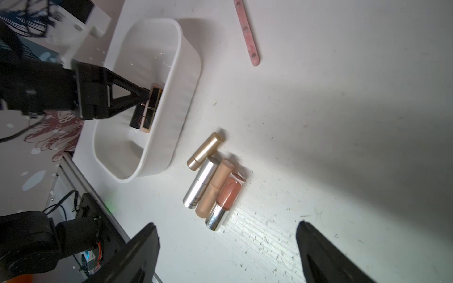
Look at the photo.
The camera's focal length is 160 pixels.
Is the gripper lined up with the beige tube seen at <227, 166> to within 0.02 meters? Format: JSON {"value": false}
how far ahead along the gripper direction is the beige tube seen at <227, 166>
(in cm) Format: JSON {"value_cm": 11.3}
